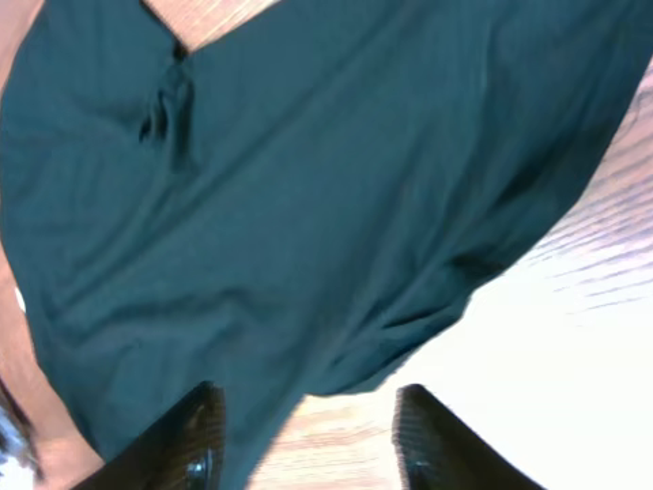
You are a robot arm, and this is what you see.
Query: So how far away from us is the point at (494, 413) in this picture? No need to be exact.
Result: about 32cm
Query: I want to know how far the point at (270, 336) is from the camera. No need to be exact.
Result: about 37cm
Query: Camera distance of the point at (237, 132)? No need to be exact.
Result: about 33cm
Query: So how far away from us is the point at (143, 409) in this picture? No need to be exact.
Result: about 48cm
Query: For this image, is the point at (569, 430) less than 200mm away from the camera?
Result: no
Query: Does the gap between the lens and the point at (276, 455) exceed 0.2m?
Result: yes
